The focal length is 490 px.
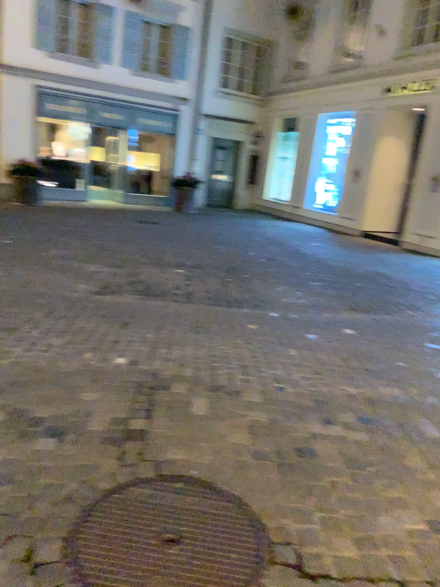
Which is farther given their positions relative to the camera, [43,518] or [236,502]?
[236,502]

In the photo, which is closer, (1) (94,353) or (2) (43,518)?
(2) (43,518)

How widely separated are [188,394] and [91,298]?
2.04 metres

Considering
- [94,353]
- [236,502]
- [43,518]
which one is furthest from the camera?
[94,353]

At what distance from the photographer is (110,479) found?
2.07 metres

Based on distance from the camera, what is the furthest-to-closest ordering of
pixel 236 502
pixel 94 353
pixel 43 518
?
1. pixel 94 353
2. pixel 236 502
3. pixel 43 518

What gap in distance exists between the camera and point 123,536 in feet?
5.80

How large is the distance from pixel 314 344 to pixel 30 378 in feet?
7.00

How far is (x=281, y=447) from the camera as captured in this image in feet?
7.89

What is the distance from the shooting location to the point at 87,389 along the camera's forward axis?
2.77 metres

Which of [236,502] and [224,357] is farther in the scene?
[224,357]

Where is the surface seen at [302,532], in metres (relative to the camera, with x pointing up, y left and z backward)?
(-0.94, -0.32, -1.87)

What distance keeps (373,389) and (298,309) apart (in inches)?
69.7

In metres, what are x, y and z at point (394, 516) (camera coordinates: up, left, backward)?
(-0.94, -0.72, -2.01)

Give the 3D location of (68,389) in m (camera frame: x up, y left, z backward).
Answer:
(-0.58, 0.85, -2.74)

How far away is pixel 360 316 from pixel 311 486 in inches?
114

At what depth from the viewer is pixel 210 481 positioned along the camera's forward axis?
2109 millimetres

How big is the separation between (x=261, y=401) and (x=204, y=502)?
0.94 meters

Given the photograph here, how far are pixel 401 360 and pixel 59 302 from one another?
2.89 meters

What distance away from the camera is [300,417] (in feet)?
8.85

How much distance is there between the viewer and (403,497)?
2.13 m

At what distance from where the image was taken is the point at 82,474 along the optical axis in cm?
207

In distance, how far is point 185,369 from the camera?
3.18 m
